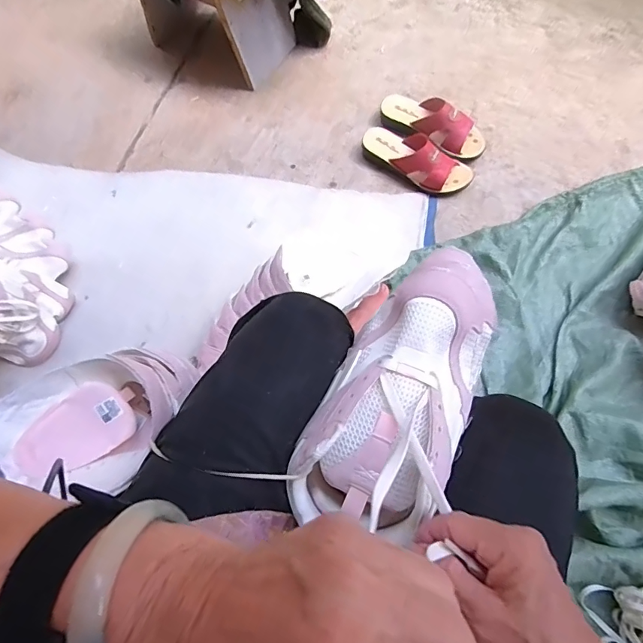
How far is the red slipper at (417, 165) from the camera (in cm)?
87.1
